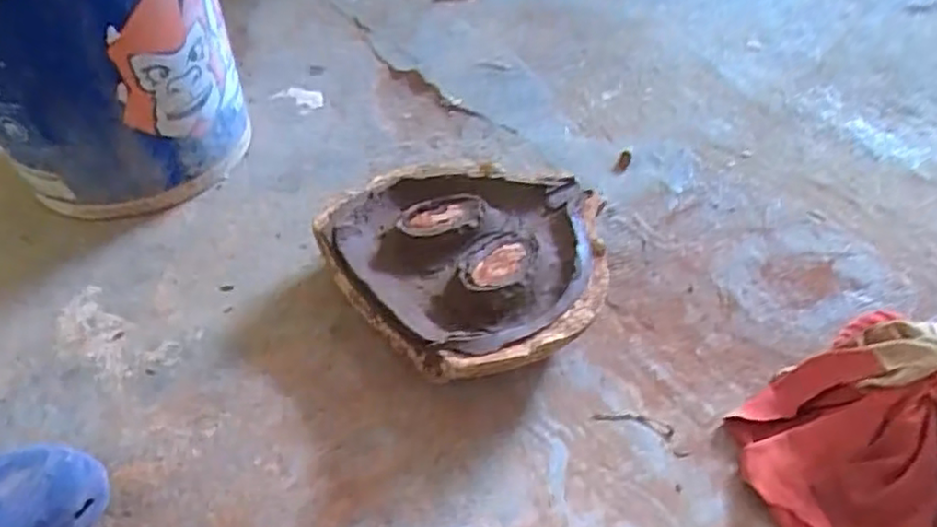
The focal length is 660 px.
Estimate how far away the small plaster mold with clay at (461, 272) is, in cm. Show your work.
Opposite edges: (323, 260), (608, 260)
Real span: about 27.9 cm
Span in pixels = 608 - 323 = 285 px
Depth = focal length * real span / span in pixels = 660 * 27.9 / 285 = 64.6 cm
